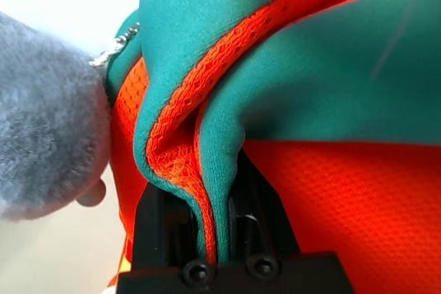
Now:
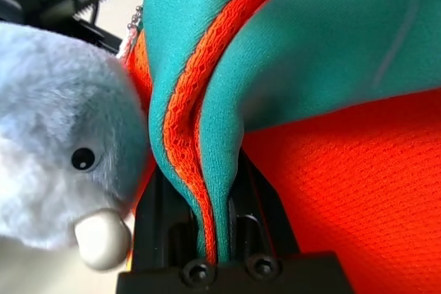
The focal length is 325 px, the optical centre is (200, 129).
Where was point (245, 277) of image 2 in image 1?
on the gripper
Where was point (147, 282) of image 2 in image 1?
on the gripper
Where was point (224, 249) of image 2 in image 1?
moved
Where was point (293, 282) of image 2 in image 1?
on the gripper
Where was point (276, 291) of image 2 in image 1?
on the gripper
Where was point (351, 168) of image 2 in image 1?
[352, 192]
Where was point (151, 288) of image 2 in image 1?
on the gripper
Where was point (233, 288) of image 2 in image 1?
on the gripper
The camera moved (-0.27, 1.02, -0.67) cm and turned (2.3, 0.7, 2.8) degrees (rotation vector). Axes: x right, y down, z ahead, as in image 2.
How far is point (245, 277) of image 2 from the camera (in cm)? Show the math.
Match in image 1: it moves with the camera, so can't triangulate
Depth ≈ 6.8 cm
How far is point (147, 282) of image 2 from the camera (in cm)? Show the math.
Match in image 1: it moves with the camera, so can't triangulate
Depth ≈ 6.7 cm
